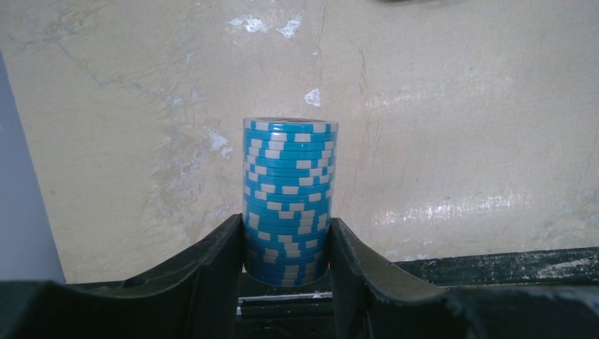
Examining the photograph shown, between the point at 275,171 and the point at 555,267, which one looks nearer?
the point at 275,171

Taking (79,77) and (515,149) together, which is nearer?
(515,149)

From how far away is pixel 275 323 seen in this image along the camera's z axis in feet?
1.135

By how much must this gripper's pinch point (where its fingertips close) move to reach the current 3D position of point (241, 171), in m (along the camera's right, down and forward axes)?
(-0.059, -0.023, 0.179)

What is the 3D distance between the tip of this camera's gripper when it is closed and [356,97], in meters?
0.189

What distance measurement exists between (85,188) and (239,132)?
0.201 meters

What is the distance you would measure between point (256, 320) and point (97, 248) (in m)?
0.212

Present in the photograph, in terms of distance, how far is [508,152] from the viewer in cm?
29.1

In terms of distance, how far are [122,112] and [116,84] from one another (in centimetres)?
3.0

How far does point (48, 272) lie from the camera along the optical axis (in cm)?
37.7

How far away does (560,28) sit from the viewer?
0.268 metres

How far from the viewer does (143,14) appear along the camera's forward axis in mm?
311

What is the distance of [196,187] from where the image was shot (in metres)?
0.337

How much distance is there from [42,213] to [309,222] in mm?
411

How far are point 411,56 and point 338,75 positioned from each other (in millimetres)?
70

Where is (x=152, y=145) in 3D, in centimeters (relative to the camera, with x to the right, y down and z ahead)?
(-16.7, -2.8, 33.5)

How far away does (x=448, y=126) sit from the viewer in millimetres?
293

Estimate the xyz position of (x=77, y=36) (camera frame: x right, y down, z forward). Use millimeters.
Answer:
(-243, -145, 324)

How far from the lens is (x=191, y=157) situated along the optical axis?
1.087 ft

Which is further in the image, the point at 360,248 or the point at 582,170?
the point at 582,170

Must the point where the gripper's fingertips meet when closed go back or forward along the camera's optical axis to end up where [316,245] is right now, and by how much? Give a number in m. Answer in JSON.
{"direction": "back", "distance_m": 0.023}

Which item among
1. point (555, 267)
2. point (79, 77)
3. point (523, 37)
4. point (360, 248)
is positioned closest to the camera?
point (360, 248)

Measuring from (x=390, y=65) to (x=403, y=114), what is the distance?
1.89 inches

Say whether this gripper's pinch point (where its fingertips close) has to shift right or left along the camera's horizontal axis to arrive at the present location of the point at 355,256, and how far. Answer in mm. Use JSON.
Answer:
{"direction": "right", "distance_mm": 23}

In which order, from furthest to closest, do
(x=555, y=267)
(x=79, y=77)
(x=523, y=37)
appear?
1. (x=79, y=77)
2. (x=555, y=267)
3. (x=523, y=37)

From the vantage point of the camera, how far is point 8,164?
0.347 m

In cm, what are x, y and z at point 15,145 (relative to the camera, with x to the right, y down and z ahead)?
(-33.9, -3.0, 35.4)
